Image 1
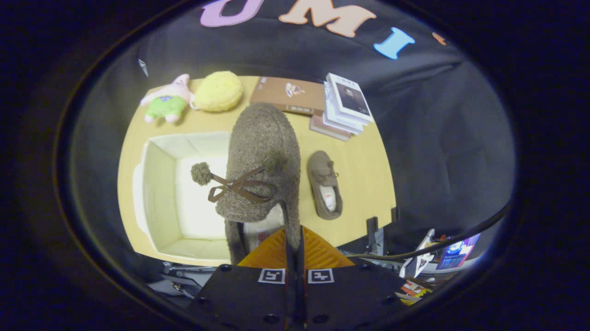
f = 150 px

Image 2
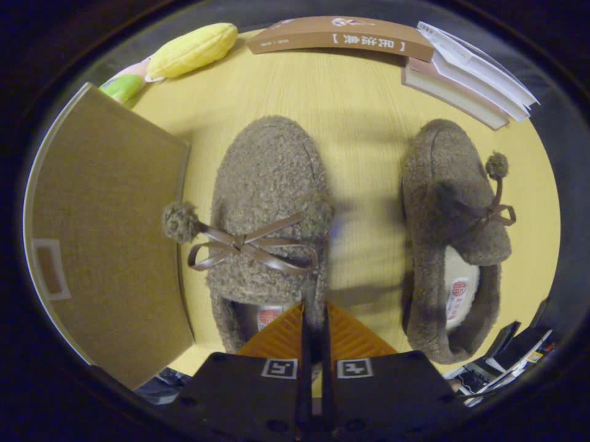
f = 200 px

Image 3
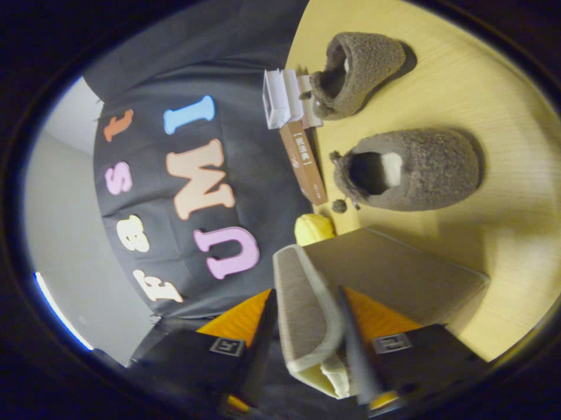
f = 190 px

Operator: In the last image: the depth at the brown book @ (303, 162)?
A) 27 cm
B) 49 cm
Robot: B
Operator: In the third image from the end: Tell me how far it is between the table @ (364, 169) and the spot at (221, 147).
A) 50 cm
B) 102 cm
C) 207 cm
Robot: A
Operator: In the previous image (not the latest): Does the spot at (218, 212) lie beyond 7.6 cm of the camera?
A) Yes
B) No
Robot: A
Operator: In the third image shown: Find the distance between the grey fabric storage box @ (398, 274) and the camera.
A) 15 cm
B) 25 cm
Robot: A
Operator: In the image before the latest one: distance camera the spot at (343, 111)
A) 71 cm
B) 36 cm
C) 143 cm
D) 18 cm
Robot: D
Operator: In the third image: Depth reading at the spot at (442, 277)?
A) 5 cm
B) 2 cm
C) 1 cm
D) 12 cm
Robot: D
